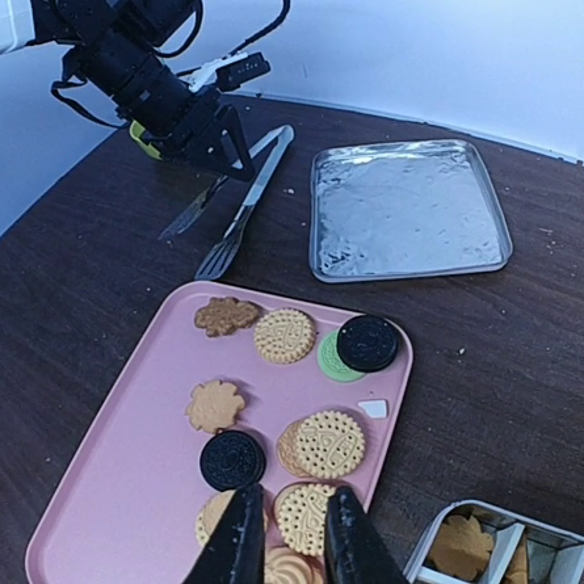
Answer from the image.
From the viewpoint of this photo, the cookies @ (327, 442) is 27.8 centimeters away.
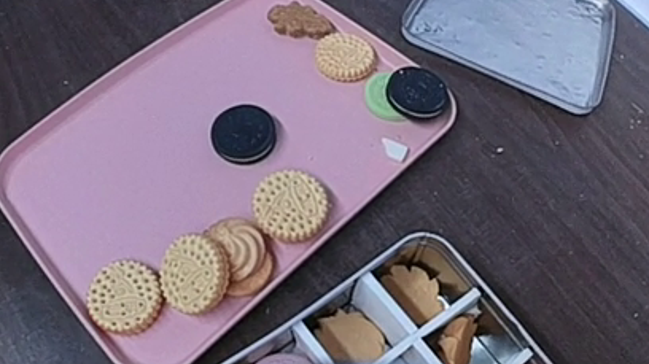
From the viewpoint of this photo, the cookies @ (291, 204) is 33.6 centimeters away.
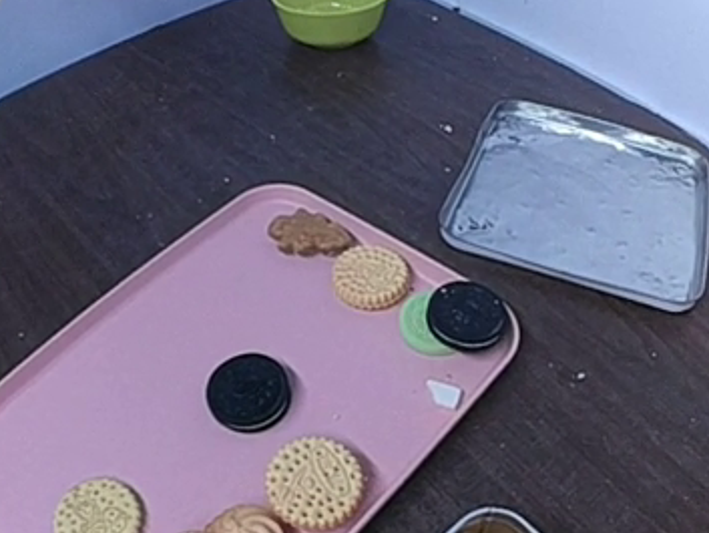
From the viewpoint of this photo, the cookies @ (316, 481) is 32.4 centimeters away.
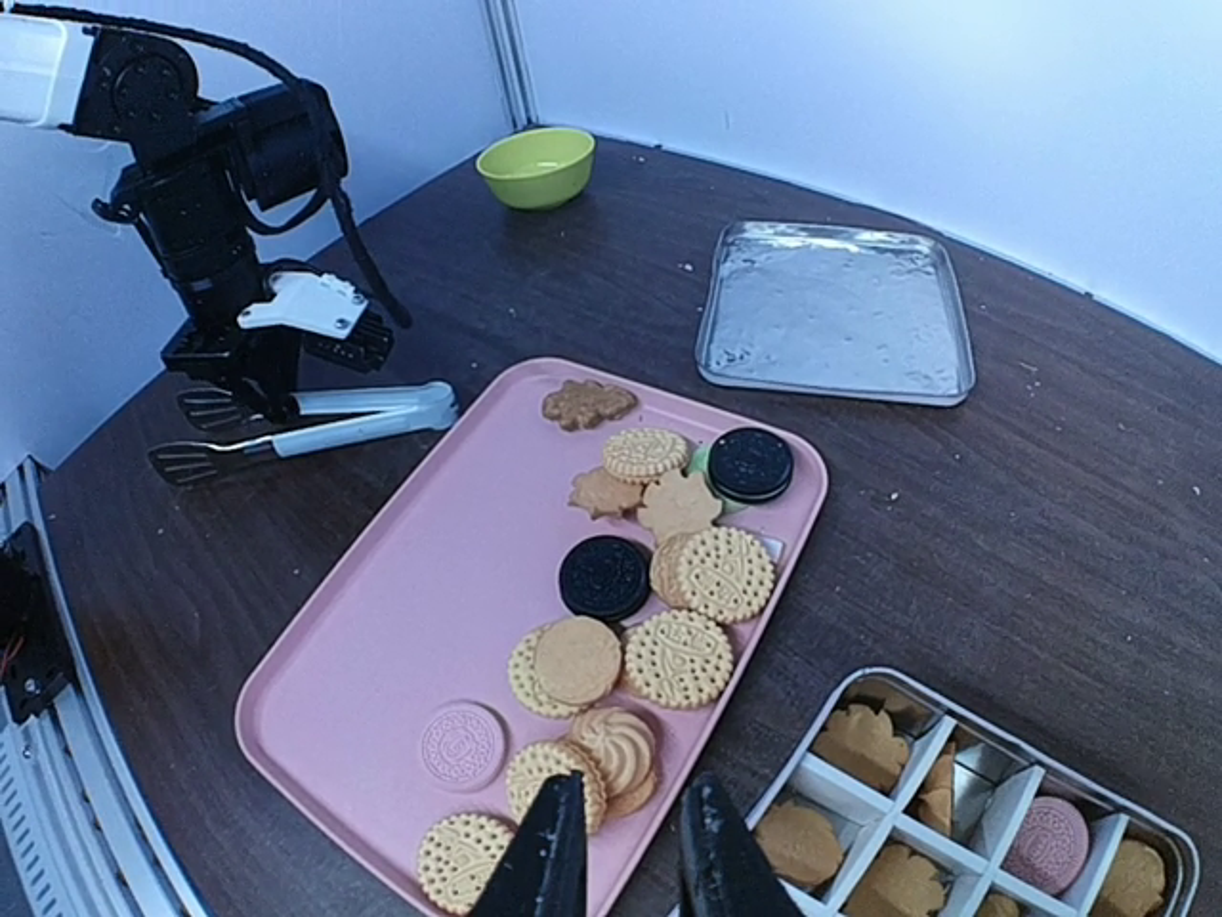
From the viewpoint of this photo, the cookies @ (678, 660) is 27.7 centimeters away.
